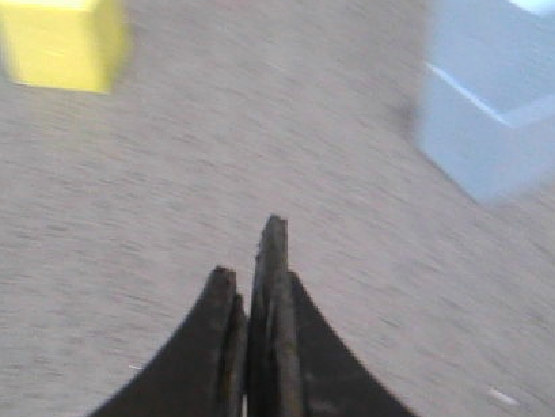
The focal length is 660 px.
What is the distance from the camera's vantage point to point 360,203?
1.229ft

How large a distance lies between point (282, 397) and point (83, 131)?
0.359m

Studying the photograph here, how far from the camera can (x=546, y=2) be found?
300 millimetres

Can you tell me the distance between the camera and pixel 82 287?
331 mm

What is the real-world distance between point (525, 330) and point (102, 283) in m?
0.204

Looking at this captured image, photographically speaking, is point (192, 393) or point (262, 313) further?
point (262, 313)

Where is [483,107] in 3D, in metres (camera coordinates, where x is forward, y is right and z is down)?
(0.341, 0.105, -0.051)

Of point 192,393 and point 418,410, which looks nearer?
point 192,393

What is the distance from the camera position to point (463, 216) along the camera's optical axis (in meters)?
0.368

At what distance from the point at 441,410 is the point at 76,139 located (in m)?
0.259

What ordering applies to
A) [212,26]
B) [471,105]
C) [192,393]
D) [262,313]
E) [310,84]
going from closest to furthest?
[192,393], [262,313], [471,105], [310,84], [212,26]

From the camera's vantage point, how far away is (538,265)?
0.347 m

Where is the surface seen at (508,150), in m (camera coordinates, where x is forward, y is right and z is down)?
(0.352, 0.121, -0.031)

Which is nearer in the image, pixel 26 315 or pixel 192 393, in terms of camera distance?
pixel 192 393

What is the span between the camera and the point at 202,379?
82 mm

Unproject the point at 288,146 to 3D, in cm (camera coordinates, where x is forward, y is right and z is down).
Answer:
(40.7, 0.7, -3.8)

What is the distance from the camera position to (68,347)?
30.8 centimetres

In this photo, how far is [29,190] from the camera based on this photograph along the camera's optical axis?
0.376 metres

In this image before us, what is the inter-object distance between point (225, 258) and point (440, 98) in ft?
0.481

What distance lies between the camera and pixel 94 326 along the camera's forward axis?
315 millimetres

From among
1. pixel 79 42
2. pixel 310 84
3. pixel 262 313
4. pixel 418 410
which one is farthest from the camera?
pixel 310 84

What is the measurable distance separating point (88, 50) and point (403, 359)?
268 millimetres

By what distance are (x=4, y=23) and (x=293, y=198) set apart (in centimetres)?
21.4
